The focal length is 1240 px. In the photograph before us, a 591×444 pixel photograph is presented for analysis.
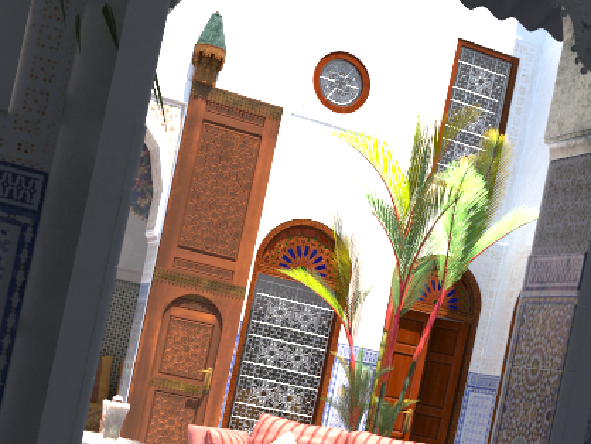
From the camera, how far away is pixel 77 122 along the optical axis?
285 centimetres

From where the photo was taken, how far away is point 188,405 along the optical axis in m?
7.53

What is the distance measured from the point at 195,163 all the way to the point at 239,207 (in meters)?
0.37

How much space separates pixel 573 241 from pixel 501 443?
541 millimetres

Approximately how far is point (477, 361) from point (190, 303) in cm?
201

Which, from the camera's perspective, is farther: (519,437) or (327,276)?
(327,276)

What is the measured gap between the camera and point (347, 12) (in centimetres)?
808

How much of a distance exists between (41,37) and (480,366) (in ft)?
19.2

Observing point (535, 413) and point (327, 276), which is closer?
point (535, 413)

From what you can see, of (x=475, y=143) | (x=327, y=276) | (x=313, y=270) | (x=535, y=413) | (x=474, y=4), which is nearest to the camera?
(x=535, y=413)

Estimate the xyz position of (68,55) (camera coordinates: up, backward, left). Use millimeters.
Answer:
(354, -2840, 491)

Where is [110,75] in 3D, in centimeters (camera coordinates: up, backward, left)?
(32, -288, 41)

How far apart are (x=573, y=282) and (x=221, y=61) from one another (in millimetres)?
5003

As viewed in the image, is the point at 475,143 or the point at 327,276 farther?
the point at 475,143

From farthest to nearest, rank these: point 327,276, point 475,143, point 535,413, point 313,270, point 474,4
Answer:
point 475,143 → point 327,276 → point 313,270 → point 474,4 → point 535,413

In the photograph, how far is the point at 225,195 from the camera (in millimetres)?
7675

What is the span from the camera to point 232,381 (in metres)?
7.68

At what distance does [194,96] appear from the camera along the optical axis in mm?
7650

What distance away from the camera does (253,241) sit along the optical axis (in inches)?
304

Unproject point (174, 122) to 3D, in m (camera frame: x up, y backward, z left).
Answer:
(0.58, -7.66, 0.71)

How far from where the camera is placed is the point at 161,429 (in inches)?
294

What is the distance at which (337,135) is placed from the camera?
732 centimetres

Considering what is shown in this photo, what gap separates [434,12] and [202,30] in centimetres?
156
